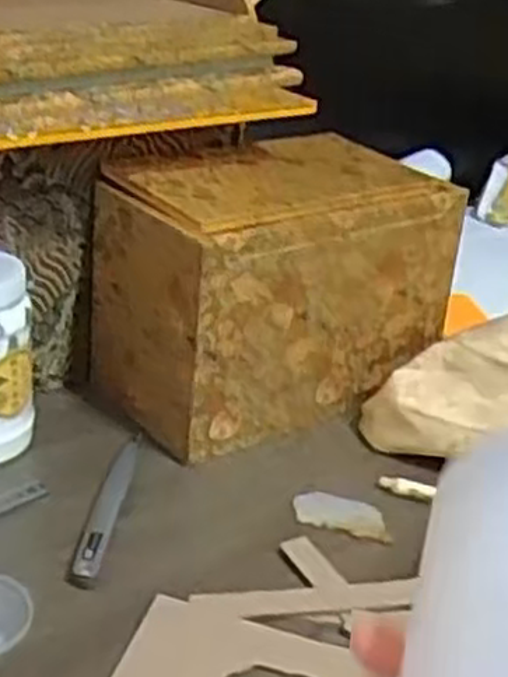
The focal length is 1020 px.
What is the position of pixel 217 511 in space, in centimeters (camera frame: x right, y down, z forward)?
(-2.3, 10.8, 64.0)

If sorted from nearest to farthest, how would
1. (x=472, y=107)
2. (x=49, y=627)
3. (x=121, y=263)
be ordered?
(x=49, y=627)
(x=121, y=263)
(x=472, y=107)

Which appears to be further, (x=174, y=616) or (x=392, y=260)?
(x=392, y=260)

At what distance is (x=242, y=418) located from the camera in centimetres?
69.5

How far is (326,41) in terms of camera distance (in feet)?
3.65

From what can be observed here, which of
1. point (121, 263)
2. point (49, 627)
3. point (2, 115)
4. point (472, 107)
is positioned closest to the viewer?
point (49, 627)

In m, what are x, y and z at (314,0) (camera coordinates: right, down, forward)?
(0.062, -0.349, 1.046)

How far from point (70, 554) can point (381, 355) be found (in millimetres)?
288

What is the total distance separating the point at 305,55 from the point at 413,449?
585 millimetres

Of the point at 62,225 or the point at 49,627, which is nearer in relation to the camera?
the point at 49,627

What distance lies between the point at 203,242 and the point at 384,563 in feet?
0.72

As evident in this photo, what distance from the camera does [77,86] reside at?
0.63 m

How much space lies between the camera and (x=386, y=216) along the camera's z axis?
0.70 meters

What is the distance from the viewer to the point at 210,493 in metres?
0.66

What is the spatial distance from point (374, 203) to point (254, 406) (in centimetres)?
16.2

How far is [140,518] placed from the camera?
24.32 inches

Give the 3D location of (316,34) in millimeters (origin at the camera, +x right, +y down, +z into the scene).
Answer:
(68, -328, 1093)

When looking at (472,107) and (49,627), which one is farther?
(472,107)

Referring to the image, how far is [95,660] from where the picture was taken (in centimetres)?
51.9

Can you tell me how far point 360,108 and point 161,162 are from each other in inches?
22.75

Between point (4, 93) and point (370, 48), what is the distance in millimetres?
637

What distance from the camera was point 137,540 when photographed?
0.60 meters

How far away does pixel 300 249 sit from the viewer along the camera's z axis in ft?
2.18
